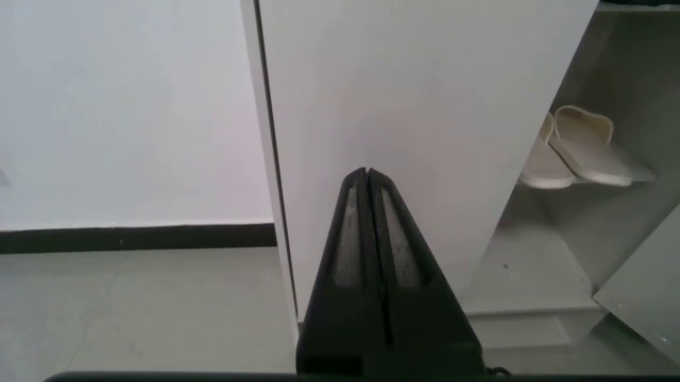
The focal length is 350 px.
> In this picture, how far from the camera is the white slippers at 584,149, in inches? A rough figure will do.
17 in.
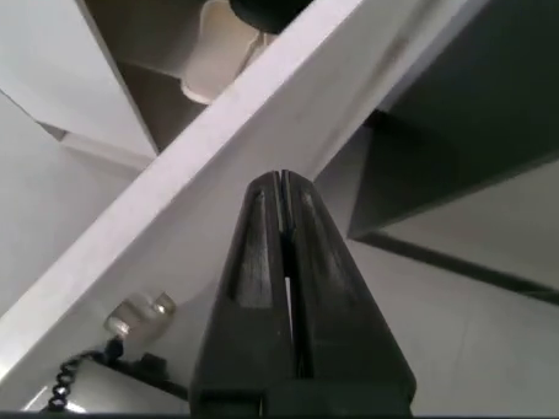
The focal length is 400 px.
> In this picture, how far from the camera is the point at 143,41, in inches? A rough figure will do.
22 in.
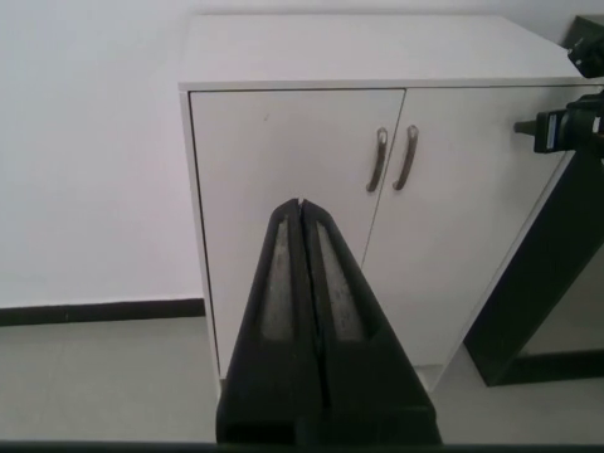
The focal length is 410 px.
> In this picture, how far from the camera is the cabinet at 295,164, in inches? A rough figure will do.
18 in.
